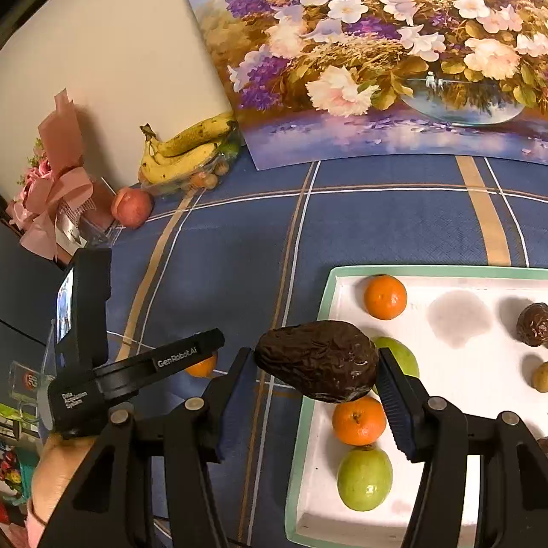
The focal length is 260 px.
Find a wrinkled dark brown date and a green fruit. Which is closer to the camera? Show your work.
Wrinkled dark brown date: at (326, 359), depth ≈ 10.1 cm
Green fruit: at (364, 473), depth ≈ 13.7 cm
Compare the depths: 10.1 < 13.7
Closer to the camera: wrinkled dark brown date
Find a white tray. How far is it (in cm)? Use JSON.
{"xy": [483, 377], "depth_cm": 17.0}
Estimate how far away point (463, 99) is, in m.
0.221
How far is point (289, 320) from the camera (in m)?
0.246
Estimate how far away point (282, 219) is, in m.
0.306
